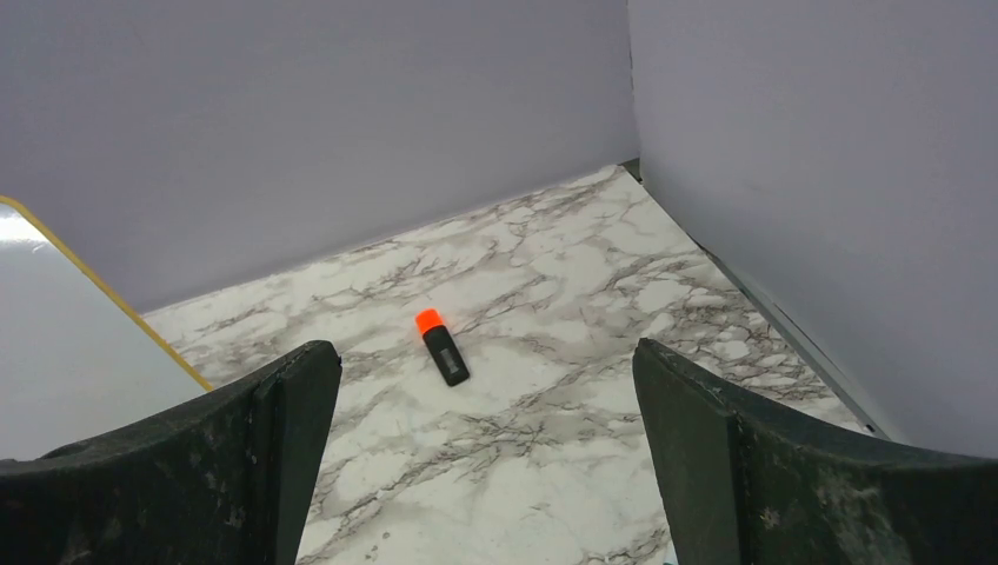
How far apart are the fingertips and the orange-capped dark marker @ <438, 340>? 38.3 centimetres
